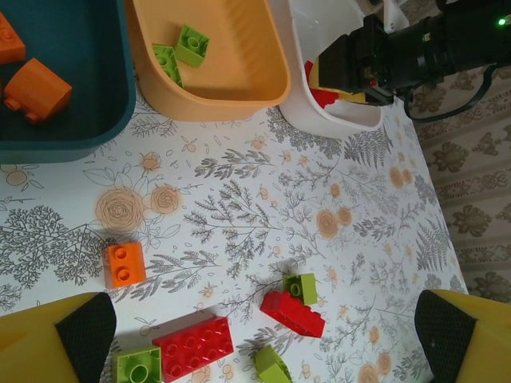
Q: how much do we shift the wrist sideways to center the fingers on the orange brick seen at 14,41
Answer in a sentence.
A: The lateral move that lines the hand up with the orange brick seen at 14,41 is 19.0 centimetres to the left.
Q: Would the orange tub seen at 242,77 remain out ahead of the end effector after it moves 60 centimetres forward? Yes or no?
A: no
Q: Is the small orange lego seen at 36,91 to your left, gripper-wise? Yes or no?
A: yes
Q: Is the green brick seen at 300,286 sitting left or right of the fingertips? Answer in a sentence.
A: Measured against the claw, the green brick seen at 300,286 lies right.
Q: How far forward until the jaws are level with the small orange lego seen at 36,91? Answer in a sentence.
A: Along the gripper's pointing direction, the small orange lego seen at 36,91 lies ahead of the fingertips by 17.1 centimetres.
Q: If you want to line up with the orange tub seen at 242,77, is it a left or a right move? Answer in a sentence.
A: In the photo, the orange tub seen at 242,77 is found to the left of the gripper.
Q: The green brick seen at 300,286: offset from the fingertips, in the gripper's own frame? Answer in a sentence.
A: The hand-frame displacement from the fingertips to the green brick seen at 300,286 is 4.2 centimetres to the right, 16.2 centimetres down and 18.3 centimetres forward.
